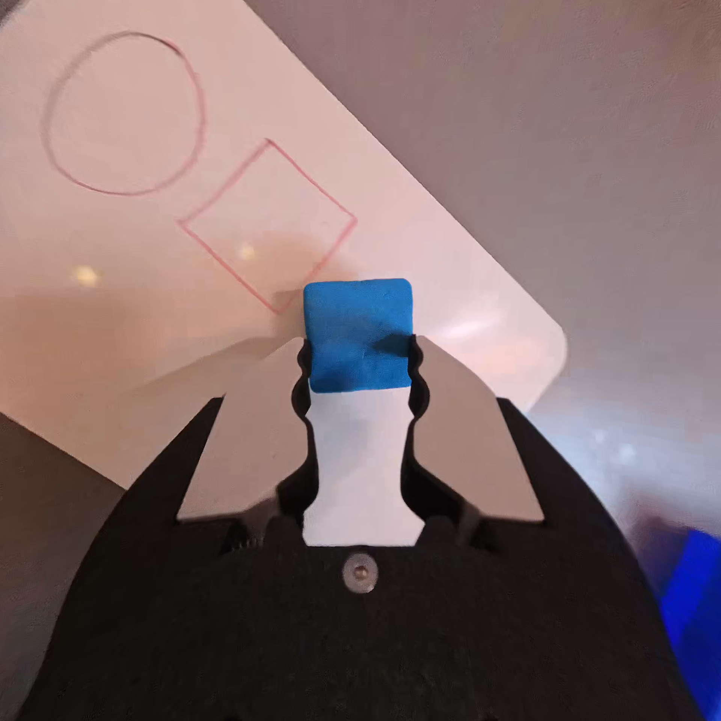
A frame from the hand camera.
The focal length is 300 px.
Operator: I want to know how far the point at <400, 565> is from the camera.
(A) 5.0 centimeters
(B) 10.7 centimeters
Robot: A
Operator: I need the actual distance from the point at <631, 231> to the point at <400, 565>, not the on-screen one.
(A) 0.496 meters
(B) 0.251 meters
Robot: B
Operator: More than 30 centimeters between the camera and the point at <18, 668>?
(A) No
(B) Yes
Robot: A
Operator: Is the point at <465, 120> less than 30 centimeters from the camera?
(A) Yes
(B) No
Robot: A
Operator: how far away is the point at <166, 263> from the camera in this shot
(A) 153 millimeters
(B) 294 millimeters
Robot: A
